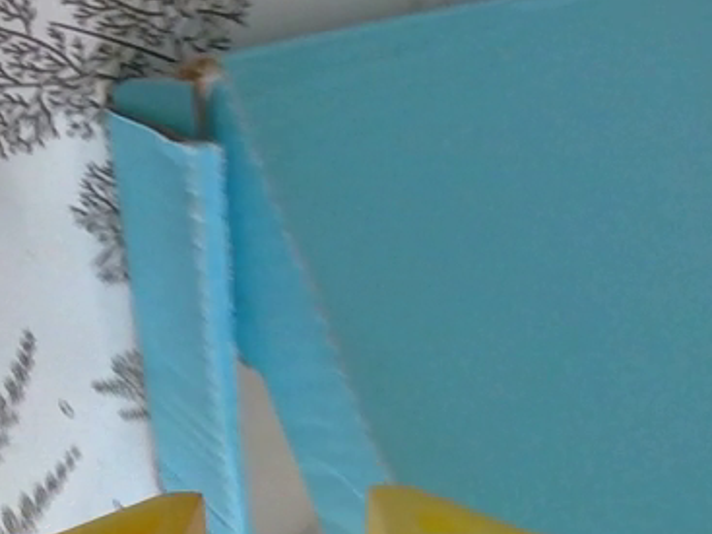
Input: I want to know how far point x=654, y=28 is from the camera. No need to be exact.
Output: 20 centimetres
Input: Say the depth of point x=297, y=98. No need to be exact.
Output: 12 centimetres
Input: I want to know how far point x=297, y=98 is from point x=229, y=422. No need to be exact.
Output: 6 centimetres
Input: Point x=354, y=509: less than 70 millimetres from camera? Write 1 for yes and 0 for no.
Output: 0
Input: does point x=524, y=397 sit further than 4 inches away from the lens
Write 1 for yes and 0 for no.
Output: 1
